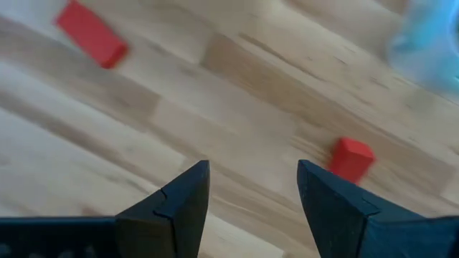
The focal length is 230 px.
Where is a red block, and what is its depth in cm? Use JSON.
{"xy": [91, 34], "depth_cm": 22.0}
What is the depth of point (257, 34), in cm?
23.2
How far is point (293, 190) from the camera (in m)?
0.250
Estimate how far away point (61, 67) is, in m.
0.238
